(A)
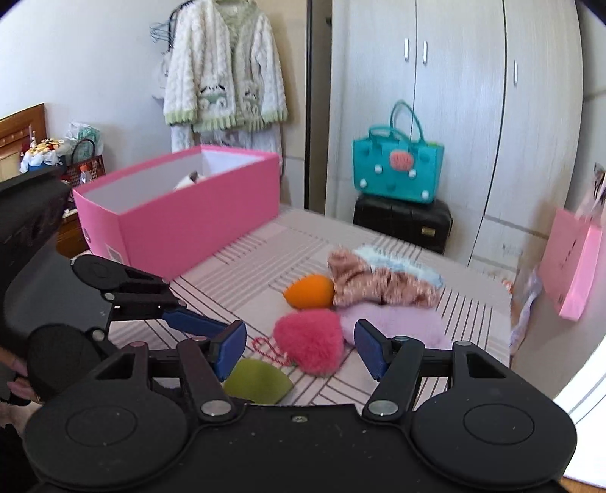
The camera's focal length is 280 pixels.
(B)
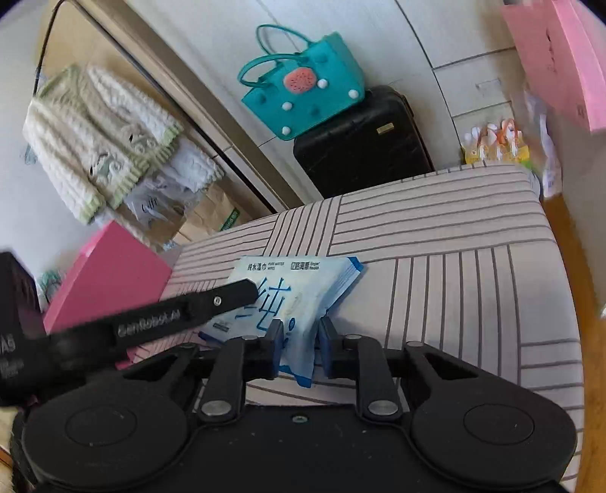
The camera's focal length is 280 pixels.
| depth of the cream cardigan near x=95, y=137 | 77.7 cm. |
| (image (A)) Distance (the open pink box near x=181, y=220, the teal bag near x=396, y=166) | 76.7 cm. |
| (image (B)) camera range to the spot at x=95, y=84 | 74.7 cm. |
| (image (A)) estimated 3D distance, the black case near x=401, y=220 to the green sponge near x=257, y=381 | 85.1 cm. |
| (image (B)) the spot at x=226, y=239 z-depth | 31.4 cm. |
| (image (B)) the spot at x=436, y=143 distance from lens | 86.9 cm. |
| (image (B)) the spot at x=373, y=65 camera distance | 70.0 cm. |
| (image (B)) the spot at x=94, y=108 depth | 77.0 cm. |
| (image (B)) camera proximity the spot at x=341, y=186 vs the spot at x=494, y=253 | The spot at x=494, y=253. |
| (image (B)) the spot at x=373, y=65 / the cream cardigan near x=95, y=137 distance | 101.4 cm. |
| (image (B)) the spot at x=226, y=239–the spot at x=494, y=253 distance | 26.7 cm. |
